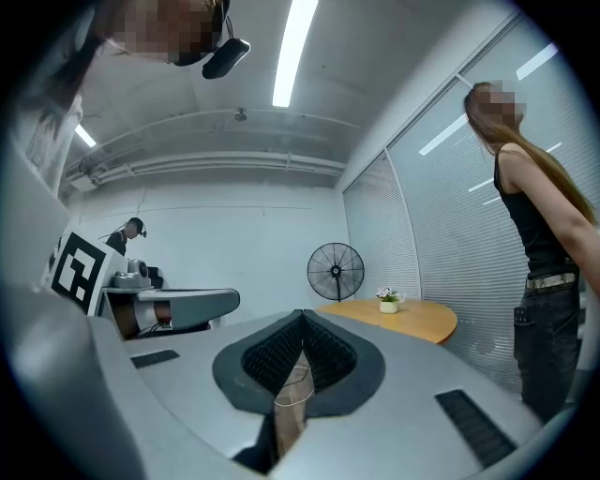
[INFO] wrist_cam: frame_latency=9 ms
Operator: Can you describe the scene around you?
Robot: I'm in a white-walled room with long ceiling lights and a glass partition with blinds on the right. A wooden table with a small potted plant stands ahead of me, with a black fan behind it. A long-haired person in a dark sleeveless top is on the right, and other people are at the upper left and in the background.
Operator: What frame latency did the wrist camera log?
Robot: The wrist camera logged a frame latency of 9 ms.
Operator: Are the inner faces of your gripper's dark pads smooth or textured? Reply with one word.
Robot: Textured
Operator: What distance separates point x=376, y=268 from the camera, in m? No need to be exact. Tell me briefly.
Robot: It's 1.6 m away.
